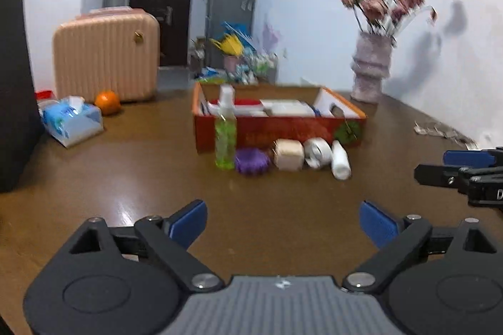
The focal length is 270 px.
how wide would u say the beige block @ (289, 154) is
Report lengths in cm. 4.7 centimetres
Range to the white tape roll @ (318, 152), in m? 0.421 metres
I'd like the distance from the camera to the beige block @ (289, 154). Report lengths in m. 0.414 metres
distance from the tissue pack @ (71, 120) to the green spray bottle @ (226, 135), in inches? 12.4 inches
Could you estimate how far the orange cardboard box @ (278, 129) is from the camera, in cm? 45.7 centimetres
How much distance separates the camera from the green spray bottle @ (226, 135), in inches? 15.1 inches
